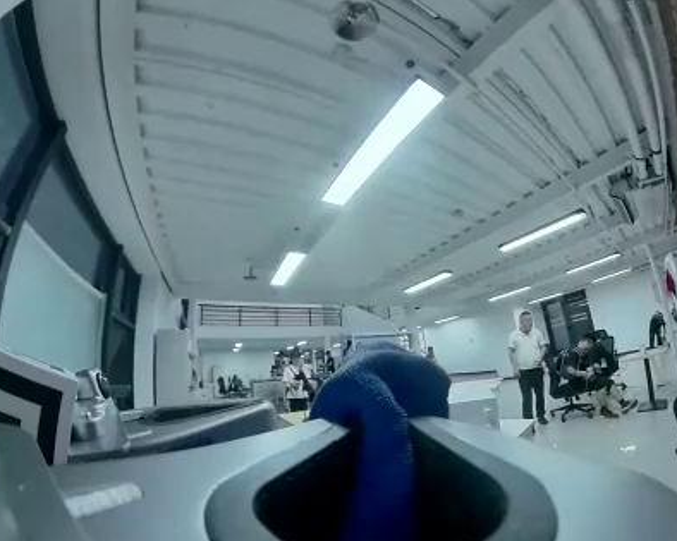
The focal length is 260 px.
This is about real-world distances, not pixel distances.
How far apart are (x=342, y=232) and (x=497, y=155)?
1.928 m

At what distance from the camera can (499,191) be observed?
2.378 metres

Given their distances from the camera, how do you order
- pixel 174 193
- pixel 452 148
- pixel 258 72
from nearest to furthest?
pixel 258 72 → pixel 452 148 → pixel 174 193

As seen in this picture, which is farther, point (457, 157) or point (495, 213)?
point (495, 213)

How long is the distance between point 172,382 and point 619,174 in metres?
5.795

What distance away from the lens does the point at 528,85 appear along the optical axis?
1230 mm

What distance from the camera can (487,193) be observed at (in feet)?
7.956

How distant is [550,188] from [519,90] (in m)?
1.418

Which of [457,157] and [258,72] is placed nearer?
[258,72]

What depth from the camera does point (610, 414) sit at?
1.861m

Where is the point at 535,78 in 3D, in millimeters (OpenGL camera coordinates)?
(1198, 1305, -1171)

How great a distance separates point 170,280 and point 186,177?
7.583ft

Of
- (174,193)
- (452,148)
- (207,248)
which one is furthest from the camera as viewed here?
(207,248)

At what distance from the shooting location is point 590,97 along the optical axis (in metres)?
1.154

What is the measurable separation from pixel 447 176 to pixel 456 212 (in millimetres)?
706

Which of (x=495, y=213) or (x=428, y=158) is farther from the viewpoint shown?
(x=495, y=213)

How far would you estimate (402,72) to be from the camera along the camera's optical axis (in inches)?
51.30

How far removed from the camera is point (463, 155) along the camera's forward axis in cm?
193.6

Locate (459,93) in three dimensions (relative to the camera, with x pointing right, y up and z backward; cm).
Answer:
(63.8, 102.4, -121.3)

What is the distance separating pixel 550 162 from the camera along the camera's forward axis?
1769 mm

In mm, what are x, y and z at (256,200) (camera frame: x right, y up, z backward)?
(-790, 673, -2478)

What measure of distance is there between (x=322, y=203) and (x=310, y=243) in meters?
0.687

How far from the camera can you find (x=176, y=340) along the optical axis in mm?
3046
